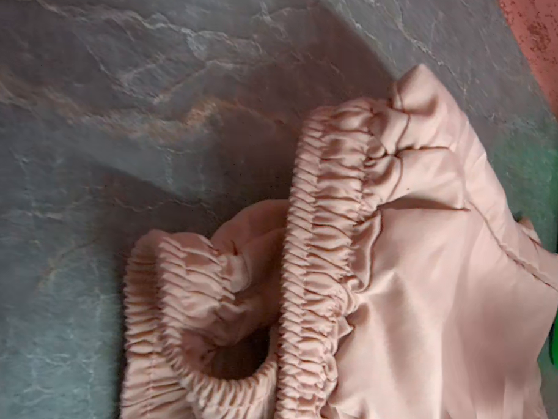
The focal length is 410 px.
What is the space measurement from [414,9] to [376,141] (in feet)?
0.648

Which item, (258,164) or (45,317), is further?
(258,164)

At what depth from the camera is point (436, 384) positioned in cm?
17.7

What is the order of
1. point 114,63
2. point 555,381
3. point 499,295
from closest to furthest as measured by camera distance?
point 114,63 < point 499,295 < point 555,381

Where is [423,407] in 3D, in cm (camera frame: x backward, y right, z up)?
(-17.5, 6.5, -8.4)

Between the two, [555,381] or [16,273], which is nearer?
[16,273]

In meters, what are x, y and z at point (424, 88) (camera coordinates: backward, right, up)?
(-0.191, 0.067, 0.050)

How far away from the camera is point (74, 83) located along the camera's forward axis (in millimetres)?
156

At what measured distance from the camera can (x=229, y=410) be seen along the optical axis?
0.431ft

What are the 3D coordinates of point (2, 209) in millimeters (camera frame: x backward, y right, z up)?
(-138, -88, -1)

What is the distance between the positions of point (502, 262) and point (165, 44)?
0.306 metres

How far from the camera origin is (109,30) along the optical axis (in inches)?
6.53

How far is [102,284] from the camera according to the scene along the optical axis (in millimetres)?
156

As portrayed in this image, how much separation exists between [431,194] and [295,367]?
0.326 ft

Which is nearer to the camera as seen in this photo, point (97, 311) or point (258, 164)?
point (97, 311)

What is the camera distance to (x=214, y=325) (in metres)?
0.149

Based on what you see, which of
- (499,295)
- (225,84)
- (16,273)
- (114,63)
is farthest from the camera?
(499,295)

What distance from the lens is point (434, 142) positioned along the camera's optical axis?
190 mm

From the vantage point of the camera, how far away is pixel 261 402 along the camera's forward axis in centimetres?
13.5

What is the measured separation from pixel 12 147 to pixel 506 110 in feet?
1.503

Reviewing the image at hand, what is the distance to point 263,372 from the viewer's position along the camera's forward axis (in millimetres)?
140

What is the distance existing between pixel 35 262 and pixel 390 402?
14.6 cm

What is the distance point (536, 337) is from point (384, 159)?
0.353m
